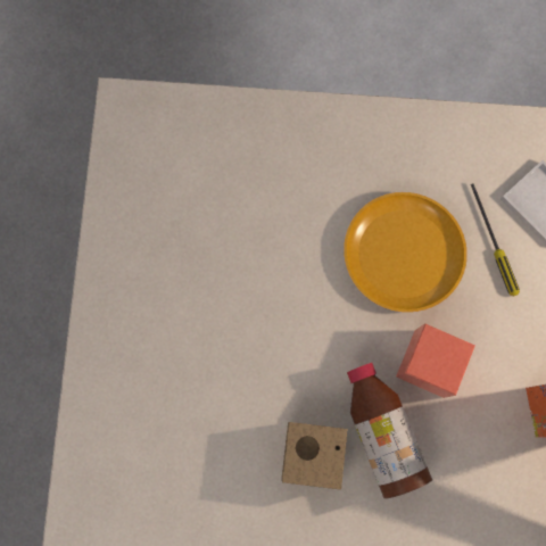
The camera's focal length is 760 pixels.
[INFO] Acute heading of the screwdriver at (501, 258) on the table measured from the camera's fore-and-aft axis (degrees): 22
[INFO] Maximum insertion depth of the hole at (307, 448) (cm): 2
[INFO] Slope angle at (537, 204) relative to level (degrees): 0
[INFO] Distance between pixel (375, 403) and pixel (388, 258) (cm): 18
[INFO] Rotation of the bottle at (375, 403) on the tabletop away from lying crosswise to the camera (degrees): 69
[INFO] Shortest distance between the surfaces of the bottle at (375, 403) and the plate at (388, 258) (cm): 7
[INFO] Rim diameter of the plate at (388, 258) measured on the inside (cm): 13
